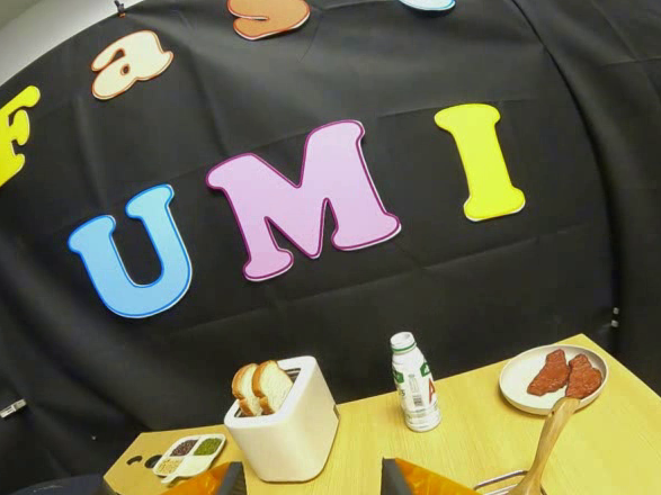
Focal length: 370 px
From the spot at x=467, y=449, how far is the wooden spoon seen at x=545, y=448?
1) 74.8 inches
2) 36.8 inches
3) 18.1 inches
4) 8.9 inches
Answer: 4
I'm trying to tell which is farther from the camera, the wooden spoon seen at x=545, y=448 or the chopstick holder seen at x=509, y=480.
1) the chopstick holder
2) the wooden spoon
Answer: 1
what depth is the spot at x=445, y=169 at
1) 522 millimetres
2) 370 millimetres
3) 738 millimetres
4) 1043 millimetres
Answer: 3
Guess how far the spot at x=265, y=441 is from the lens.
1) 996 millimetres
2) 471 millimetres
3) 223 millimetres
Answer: 2
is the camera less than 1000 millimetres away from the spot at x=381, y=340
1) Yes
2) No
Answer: 1
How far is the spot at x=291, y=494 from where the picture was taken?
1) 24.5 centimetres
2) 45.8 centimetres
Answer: 2
